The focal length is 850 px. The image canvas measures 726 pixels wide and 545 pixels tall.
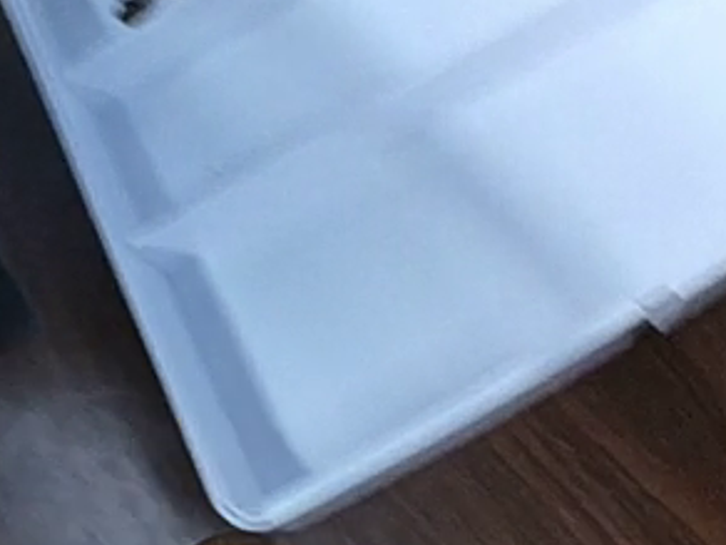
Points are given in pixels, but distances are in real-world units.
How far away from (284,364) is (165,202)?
78 millimetres

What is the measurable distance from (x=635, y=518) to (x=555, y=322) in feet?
0.225

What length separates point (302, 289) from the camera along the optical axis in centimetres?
29.0

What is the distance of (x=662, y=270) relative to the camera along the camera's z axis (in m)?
0.270

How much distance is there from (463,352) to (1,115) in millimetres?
224

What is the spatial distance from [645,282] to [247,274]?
137mm

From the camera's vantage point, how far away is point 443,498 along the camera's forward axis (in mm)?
265

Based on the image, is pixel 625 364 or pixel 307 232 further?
pixel 307 232

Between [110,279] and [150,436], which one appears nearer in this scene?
[150,436]

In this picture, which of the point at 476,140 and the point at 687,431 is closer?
the point at 687,431

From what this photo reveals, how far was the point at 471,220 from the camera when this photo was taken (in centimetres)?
28.7

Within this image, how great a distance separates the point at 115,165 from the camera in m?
0.309

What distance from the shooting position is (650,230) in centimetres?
27.5

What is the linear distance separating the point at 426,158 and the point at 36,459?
18.1cm

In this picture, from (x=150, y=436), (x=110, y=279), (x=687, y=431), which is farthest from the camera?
(x=110, y=279)

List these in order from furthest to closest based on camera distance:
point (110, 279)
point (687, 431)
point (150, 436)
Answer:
point (110, 279)
point (150, 436)
point (687, 431)

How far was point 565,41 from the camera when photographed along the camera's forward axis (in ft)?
0.974

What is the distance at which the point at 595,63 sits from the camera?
29.5 centimetres

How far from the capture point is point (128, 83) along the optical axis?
0.323 m

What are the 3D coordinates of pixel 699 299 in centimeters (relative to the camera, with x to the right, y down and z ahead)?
(11.3, 0.9, 26.8)

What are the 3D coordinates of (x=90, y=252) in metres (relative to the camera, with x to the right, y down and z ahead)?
(-0.105, -0.008, 0.314)

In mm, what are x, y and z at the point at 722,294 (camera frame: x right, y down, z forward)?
(121, 7, 267)

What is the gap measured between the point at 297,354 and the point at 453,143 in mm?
92
